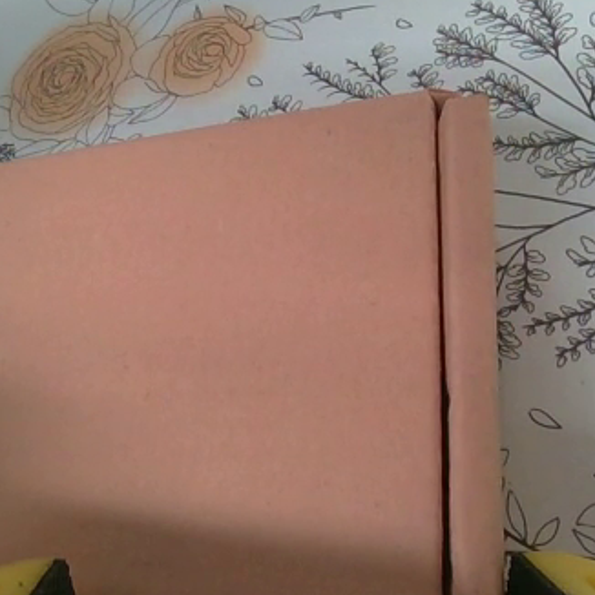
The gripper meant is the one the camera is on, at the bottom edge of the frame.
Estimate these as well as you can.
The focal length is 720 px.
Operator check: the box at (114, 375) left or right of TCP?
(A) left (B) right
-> (A)
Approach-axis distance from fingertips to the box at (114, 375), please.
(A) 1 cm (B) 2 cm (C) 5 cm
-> (B)
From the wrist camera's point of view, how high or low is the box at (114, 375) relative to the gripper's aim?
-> 2 cm up.
